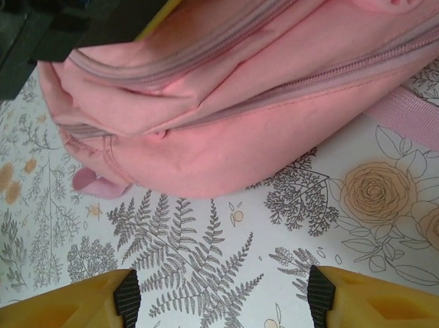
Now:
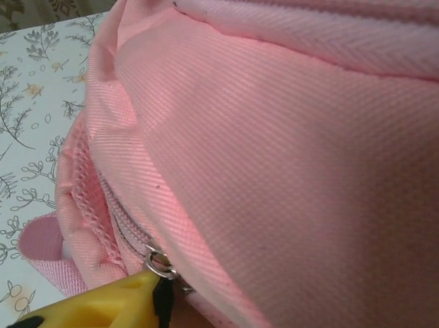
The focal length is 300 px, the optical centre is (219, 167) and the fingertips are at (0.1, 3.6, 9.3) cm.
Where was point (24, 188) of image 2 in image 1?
[68, 167]
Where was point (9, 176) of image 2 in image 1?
[58, 167]
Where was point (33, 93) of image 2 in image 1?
[42, 120]
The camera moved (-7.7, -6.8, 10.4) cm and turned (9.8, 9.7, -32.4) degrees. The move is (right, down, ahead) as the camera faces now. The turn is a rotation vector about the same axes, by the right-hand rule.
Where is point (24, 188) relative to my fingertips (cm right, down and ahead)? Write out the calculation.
Same point in image 1: (68, 167)
Lens distortion: small
With the camera's turn undone = (68, 167) rotated by (-9.8, -9.7, 32.4) degrees = (15, 115)
Shift in y = 115 - 188 = -73 px
Pixels from centre = 115 - 167 = -52 px
Depth = (focal length * move down - pixels from centre * move ahead) / shift = (300 * (-6.8) - (-52) * 10.4) / (-73) = (-2040 - (-540.8)) / (-73) = -1499.2 / (-73) = 20.5 cm
Right of the camera ~ -13.5 cm
Down from the camera ~ 1.4 cm
Offset = (right, down, depth) - fingertips = (-13.5, 1.4, 20.5) - (0.1, 3.6, 9.3) = (-13.6, -2.2, 11.2) cm
Would the fingertips close on that exact spot? no
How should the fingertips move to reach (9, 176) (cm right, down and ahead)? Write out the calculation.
Same point in image 1: (58, 167)
Lens distortion: small
With the camera's turn undone = (58, 167) rotated by (-9.8, -9.7, 32.4) degrees = (5, 108)
Shift in y = 108 - 176 = -68 px
Pixels from centre = 108 - 167 = -59 px
Depth = (focal length * move down - pixels from centre * move ahead) / shift = (300 * (-6.8) - (-59) * 10.4) / (-68) = (-2040 - (-613.6)) / (-68) = -1426.4 / (-68) = 21.0 cm
Right of the camera ~ -14.9 cm
Down from the camera ~ 0.6 cm
Offset = (right, down, depth) - fingertips = (-14.9, 0.6, 21.0) - (0.1, 3.6, 9.3) = (-15.0, -3.0, 11.7) cm
Would the fingertips close on that exact spot? no
